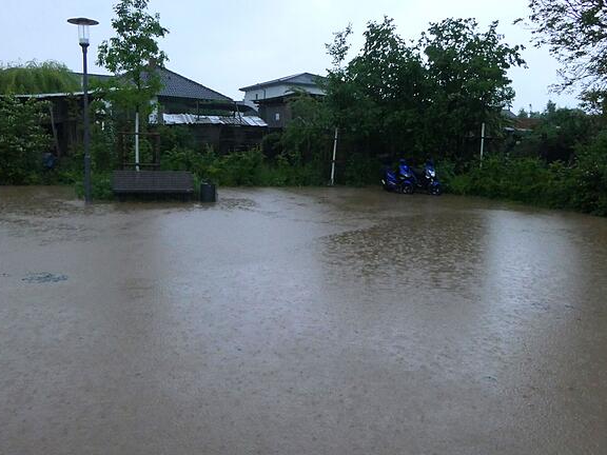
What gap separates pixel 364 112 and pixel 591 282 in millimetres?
13308

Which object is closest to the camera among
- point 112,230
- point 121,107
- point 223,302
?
point 223,302

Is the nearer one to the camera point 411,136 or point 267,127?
point 411,136

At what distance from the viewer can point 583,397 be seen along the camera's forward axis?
12.3 feet

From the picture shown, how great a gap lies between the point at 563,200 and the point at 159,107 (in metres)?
10.1

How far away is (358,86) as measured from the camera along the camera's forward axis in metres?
19.7

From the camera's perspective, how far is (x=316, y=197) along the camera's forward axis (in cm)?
1672

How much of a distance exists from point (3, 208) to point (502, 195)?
12.3 meters

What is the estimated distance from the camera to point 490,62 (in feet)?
61.9

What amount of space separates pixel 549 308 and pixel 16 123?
1640cm

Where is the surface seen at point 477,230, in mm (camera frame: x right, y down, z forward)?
(3034, 45, 10984)

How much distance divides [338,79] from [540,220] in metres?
9.17

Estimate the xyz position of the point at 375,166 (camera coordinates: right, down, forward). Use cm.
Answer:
(239, -201, 2097)

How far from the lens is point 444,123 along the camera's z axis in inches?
759

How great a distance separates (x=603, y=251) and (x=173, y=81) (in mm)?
29324

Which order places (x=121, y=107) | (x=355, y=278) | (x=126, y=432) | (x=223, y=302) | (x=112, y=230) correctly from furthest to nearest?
(x=121, y=107) → (x=112, y=230) → (x=355, y=278) → (x=223, y=302) → (x=126, y=432)

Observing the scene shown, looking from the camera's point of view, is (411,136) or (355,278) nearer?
(355,278)

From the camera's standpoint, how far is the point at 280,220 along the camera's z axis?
38.4 ft

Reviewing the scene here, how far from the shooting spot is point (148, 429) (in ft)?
10.7

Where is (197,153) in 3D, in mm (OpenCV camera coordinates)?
(-3336, -2344, 20031)

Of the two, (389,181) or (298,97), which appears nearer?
(389,181)

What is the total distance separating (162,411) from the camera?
3.47 meters

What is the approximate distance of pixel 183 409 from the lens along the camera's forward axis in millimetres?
3496
